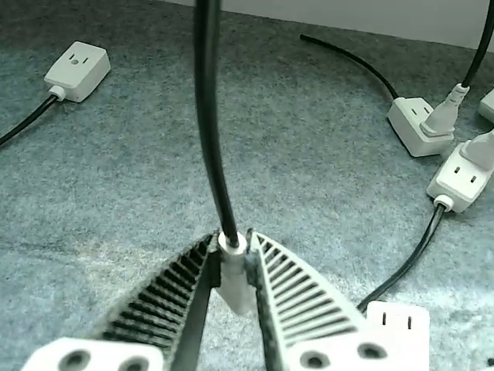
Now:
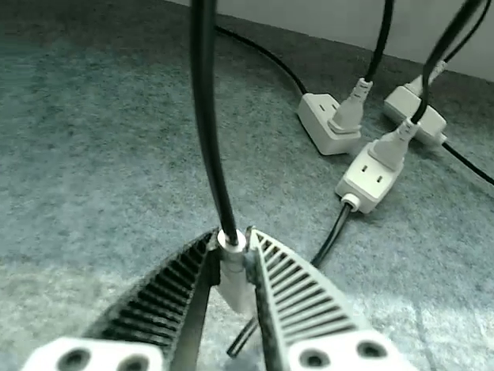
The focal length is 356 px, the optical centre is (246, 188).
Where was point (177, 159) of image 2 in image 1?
[279, 163]
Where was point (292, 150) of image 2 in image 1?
[383, 152]
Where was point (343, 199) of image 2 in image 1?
[436, 200]
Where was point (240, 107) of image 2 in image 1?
[332, 113]
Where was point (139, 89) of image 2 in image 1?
[244, 103]
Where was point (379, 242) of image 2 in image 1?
[471, 240]
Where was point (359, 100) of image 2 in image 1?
[454, 104]
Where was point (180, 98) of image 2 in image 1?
[278, 109]
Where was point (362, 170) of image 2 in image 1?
[455, 172]
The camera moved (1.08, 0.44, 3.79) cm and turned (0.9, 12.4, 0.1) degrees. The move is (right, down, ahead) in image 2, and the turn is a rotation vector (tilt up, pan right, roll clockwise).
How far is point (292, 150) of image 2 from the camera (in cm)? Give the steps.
Match in image 1: (383, 152)
Lens distortion: small
Without the rotation = (383, 152) rotated by (-0.9, -12.4, -0.1) degrees = (300, 159)
Shift in y = 159 - 150 = 9 px, too small to triangulate
Estimated depth ≈ 26.6 cm
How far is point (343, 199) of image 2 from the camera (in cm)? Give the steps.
Match in image 1: (436, 200)
Lens distortion: small
Without the rotation = (436, 200) rotated by (-0.9, -12.4, -0.1) degrees = (346, 204)
Shift in y = 204 - 199 = 5 px, too small to triangulate
Estimated depth ≈ 23.7 cm
